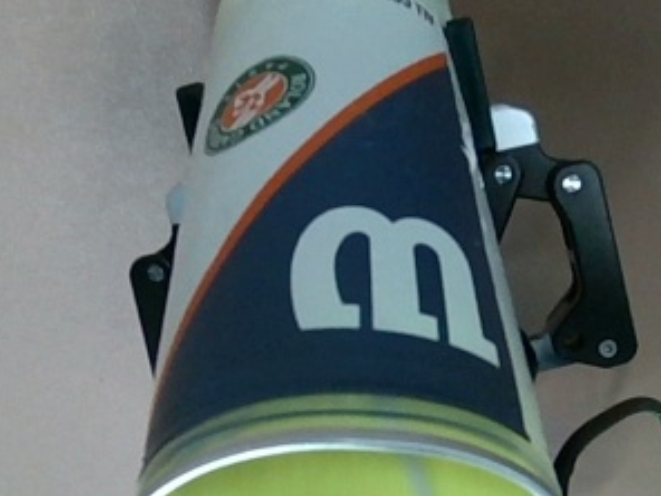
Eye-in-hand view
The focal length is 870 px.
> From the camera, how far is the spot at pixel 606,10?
Close to 300 mm.
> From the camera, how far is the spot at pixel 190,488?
Close to 139 mm.
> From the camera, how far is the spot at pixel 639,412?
Close to 471 mm.
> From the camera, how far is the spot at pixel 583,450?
Close to 494 mm.
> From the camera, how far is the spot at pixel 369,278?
Close to 139 mm.
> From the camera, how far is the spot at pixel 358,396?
Close to 121 mm.
